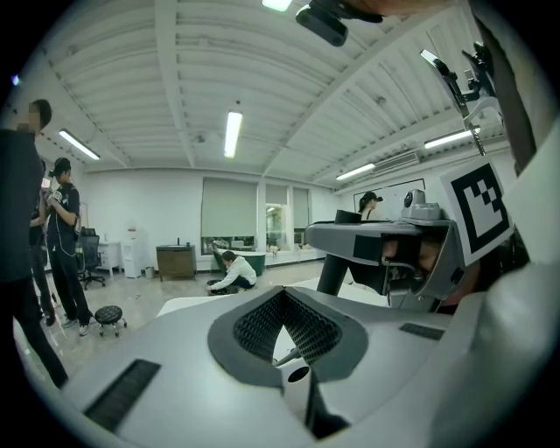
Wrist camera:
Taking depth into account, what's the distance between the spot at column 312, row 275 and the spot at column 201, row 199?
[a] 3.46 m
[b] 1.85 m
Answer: a
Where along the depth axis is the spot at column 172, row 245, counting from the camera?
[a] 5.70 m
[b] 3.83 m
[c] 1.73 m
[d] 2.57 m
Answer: d
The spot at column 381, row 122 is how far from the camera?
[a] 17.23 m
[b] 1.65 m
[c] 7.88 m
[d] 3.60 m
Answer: b
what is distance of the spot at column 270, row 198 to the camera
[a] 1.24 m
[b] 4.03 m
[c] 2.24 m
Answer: b
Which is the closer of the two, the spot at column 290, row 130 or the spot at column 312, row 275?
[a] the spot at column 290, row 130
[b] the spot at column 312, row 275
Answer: a
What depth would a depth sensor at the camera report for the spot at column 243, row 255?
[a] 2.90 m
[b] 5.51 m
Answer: a
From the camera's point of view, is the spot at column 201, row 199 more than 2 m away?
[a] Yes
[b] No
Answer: a
